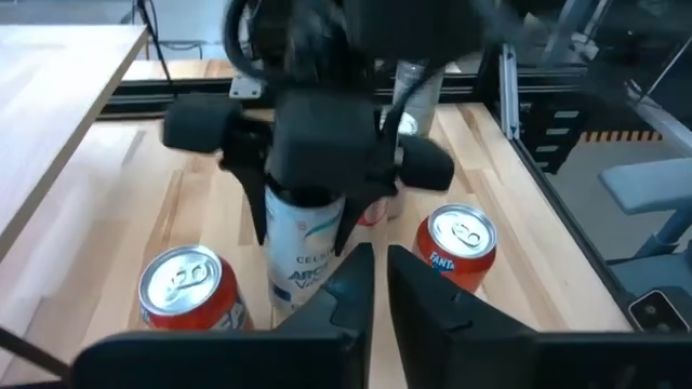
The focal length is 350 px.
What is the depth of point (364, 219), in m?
0.334
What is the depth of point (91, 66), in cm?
37.9
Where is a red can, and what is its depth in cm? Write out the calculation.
Location: (455, 243)
Edge pixels: (425, 219), (492, 262)
Apparent span = √((492 - 425)² + (262 - 219)²) = 80 px
Actual span ≈ 6.0 cm
Depth = focal length · actual span / apparent span = 350 · 6.0 / 80 = 26.2 cm
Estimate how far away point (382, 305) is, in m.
0.361
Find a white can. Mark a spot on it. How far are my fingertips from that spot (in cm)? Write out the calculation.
Where the fingertips would meet: at (381, 258), depth ≈ 11.0 cm
White can: at (301, 227), depth ≈ 22.6 cm
Ahead = object depth - fingertip depth = 22.6 - 11.0 = 11.6 cm
Right of the fingertips ≈ -4.1 cm
Down from the fingertips ≈ 0.0 cm
Straight-line distance = √(ahead² + right² + down²) = √(11.6² + (-4.1)² + 0.0²) = 12.3 cm
